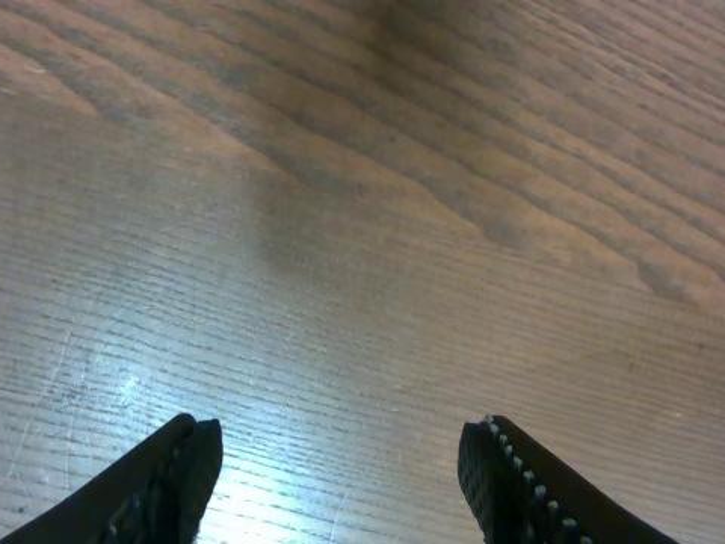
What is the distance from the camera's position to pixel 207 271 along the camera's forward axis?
0.642 feet

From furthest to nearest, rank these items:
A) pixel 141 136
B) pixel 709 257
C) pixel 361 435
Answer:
pixel 709 257 → pixel 361 435 → pixel 141 136

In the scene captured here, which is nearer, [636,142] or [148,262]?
[148,262]

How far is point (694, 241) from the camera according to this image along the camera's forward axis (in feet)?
0.777

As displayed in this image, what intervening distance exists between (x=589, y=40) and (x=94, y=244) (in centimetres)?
22.3

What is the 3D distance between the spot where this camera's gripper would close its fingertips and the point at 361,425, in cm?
12.7

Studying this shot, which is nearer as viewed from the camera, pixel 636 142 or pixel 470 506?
pixel 470 506

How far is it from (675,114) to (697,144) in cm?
1.8

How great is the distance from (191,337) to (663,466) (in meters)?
0.238

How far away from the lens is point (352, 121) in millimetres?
199

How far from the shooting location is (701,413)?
25.1 centimetres

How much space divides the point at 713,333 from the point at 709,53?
0.131 meters

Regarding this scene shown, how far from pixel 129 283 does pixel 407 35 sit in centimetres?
15.0

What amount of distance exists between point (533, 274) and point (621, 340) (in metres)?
0.057

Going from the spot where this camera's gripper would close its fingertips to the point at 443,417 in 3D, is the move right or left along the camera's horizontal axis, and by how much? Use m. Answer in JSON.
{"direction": "right", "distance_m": 0.041}

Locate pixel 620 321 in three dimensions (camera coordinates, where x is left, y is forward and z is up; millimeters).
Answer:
(-121, 235, -23)

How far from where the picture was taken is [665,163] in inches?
9.01

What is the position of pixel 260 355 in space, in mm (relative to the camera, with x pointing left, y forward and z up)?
(43, 204, -35)

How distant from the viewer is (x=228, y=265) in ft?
0.646

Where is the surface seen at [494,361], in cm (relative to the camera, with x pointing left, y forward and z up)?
(-6.0, 22.5, -4.1)

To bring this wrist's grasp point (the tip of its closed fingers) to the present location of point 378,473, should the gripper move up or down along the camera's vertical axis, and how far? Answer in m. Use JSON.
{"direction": "down", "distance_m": 0.057}

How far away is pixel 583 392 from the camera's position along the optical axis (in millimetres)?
236

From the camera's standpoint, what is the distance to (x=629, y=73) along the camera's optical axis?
22.0 cm

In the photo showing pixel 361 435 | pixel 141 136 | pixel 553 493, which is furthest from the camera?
pixel 361 435

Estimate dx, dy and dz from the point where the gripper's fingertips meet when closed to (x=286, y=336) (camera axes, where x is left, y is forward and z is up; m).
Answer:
(0.027, 0.110, 0.007)

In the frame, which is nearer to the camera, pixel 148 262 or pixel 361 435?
pixel 148 262

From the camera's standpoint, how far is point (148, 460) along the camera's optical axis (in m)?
0.070
